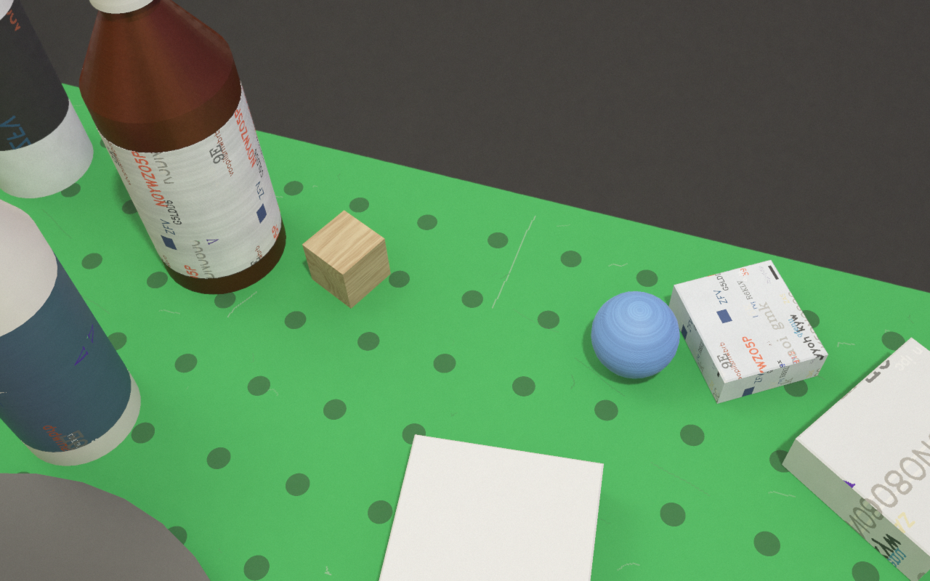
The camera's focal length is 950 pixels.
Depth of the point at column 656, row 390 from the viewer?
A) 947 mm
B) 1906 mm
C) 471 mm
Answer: C
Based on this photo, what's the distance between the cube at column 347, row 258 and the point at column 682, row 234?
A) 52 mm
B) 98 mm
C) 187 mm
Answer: C
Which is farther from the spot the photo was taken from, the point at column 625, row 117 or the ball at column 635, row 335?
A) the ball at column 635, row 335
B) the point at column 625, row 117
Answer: B
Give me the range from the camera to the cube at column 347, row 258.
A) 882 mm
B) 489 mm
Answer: B
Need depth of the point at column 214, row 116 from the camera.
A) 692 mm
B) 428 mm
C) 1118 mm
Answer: B
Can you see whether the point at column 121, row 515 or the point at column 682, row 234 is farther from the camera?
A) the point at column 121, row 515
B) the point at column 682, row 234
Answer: B
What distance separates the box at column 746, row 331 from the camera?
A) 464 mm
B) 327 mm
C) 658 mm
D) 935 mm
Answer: A
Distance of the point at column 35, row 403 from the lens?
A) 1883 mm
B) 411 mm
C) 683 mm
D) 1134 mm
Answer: B
